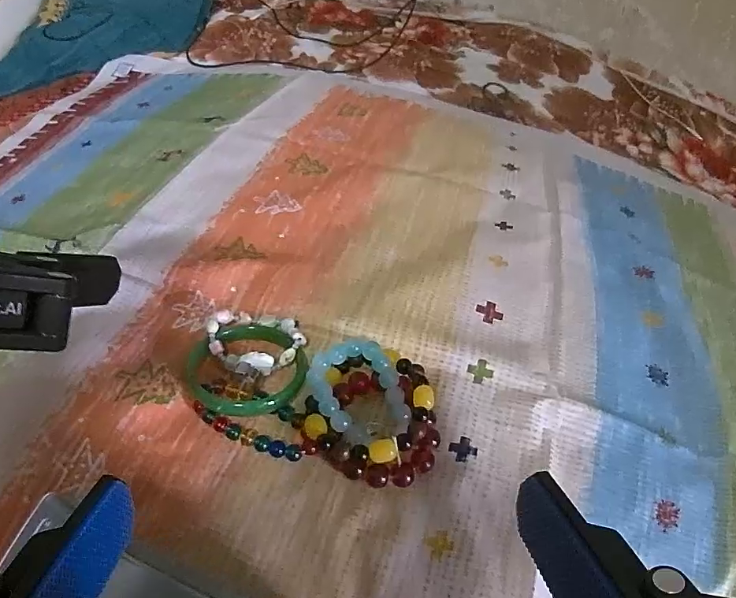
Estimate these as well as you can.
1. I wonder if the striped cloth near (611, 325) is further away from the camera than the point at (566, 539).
yes
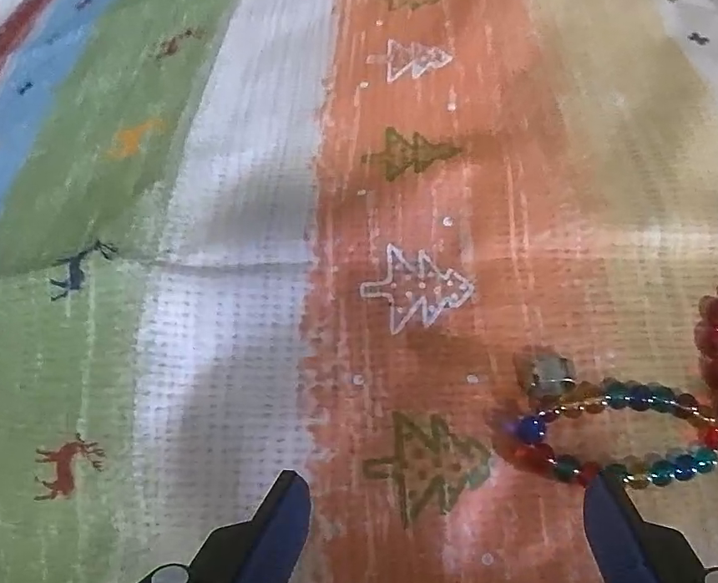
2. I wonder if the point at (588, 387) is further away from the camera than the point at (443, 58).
no
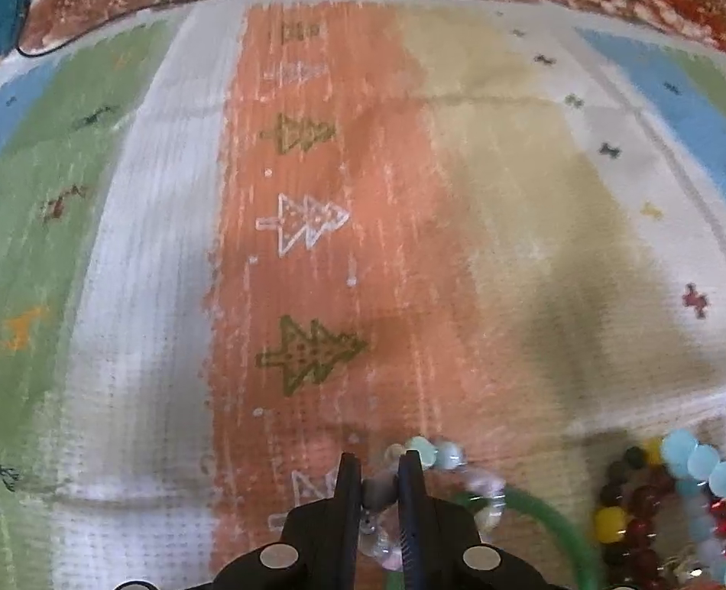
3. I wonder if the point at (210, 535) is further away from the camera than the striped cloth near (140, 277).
no
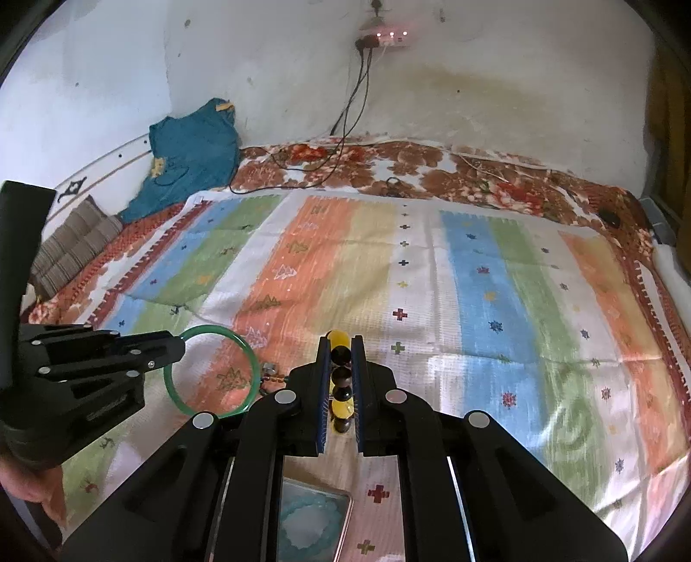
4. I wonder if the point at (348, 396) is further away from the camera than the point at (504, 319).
no
